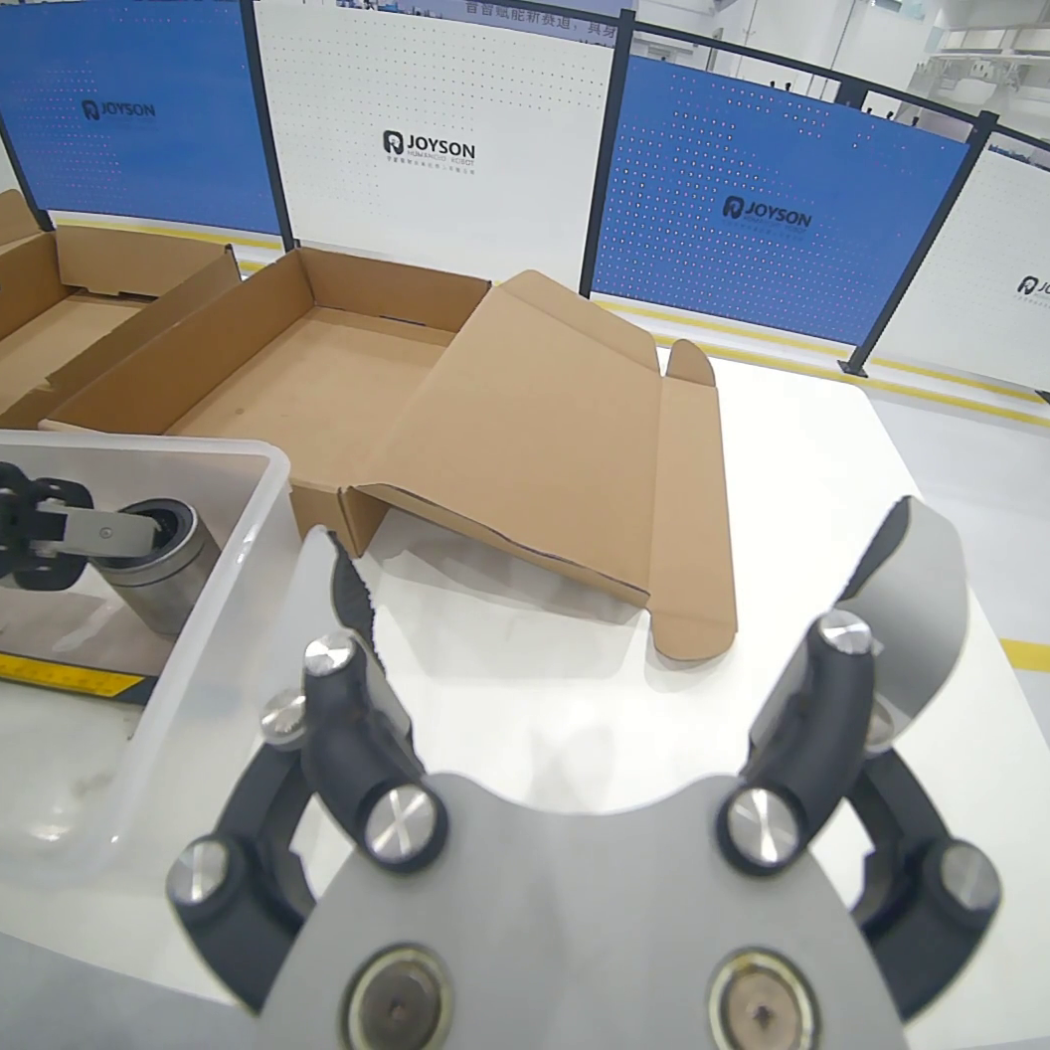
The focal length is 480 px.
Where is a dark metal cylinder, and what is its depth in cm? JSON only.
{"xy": [161, 585], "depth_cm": 22.8}
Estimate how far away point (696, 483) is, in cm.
41.5
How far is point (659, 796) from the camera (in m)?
0.251
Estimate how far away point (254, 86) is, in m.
1.798
